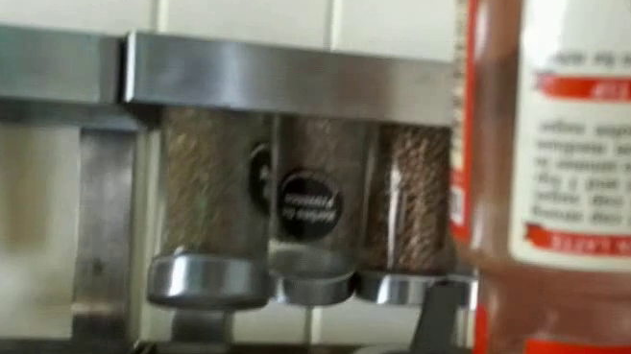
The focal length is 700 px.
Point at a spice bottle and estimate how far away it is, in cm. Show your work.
Pixel: (320, 152)
Endpoints: (273, 206), (362, 217)
Size in pixels = sqrt((362 - 273)^2 + (217 - 206)^2) = 90 px
Actual size ≈ 3.7 cm
Depth = focal length * actual size / size in pixels = 700 * 3.7 / 90 = 28.8 cm
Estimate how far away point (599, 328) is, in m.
0.110
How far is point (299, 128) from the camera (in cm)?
27.9
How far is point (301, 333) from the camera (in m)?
0.347
